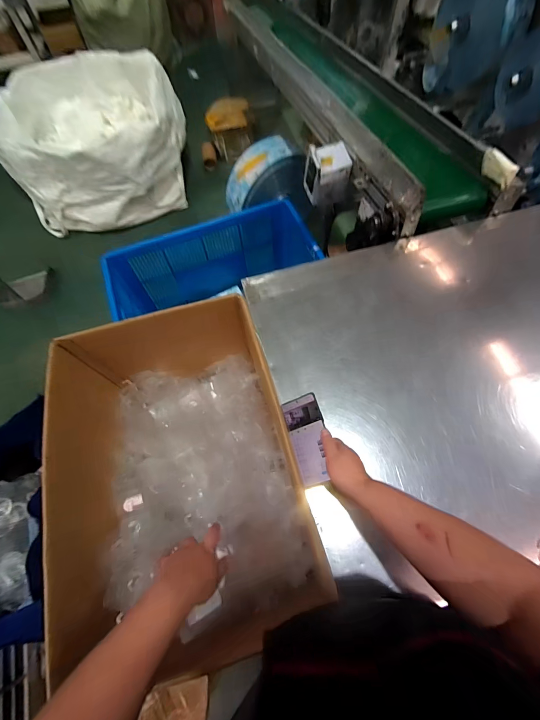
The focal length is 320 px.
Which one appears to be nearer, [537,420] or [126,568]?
[126,568]

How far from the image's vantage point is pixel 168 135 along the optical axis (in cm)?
178.2

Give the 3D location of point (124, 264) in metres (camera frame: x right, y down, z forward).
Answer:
(-0.587, -0.389, 1.299)

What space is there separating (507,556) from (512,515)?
0.956 ft

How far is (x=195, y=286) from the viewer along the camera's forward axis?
153.5 cm

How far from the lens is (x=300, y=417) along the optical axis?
0.618m

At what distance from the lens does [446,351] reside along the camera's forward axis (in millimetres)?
674

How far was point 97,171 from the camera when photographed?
1668mm

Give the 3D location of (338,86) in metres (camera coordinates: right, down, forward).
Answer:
(0.320, -1.274, 1.491)

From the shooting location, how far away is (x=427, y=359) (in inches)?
26.50

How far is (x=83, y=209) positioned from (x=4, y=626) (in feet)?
6.414

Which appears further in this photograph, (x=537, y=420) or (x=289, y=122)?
(x=289, y=122)

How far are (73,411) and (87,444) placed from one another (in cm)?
7.0

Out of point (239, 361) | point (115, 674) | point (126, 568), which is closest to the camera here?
point (115, 674)

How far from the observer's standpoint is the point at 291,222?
1327 mm

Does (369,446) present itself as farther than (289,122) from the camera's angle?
No

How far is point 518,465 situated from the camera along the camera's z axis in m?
0.577

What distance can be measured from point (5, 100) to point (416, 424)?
2.836 meters

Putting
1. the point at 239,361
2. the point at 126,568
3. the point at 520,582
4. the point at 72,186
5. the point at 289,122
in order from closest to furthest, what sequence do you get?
1. the point at 520,582
2. the point at 126,568
3. the point at 239,361
4. the point at 72,186
5. the point at 289,122

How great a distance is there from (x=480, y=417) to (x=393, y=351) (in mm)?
204

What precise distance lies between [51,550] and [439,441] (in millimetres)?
667

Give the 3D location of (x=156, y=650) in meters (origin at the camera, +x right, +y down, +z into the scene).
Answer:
(-0.127, 0.325, 0.359)

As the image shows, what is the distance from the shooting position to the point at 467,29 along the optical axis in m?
1.681
